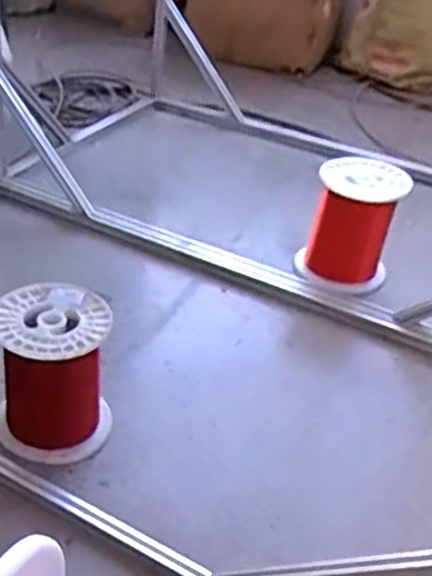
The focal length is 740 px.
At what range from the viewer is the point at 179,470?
1.273 metres

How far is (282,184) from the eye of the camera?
6.975 feet

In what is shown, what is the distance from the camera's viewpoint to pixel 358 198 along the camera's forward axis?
1.705 m

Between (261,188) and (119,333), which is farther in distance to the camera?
(261,188)

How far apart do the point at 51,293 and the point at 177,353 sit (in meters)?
0.371

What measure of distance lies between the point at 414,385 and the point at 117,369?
58.7 cm

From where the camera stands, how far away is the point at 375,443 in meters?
1.361

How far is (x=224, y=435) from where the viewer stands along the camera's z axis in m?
1.376

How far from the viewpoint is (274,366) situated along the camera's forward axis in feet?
4.998

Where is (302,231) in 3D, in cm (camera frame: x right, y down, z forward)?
(21.6, -13.4, 201.6)

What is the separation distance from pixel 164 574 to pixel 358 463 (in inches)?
17.45

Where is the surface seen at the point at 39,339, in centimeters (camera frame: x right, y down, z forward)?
(-27.3, 7.8, 112.8)

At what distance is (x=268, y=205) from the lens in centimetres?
207.6

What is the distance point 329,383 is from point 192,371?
271 millimetres

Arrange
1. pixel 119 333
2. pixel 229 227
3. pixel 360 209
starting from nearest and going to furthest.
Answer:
pixel 119 333 → pixel 360 209 → pixel 229 227

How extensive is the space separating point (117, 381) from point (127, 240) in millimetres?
494

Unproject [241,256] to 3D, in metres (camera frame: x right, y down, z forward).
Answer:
(0.055, -0.066, 1.766)

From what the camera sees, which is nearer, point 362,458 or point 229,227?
point 362,458

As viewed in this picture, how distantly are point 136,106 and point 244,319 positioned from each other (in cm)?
110.5

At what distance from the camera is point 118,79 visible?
8.752ft

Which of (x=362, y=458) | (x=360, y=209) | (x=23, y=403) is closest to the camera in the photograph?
(x=23, y=403)

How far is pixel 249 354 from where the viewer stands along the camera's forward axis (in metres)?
1.535

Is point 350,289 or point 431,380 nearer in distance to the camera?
point 431,380
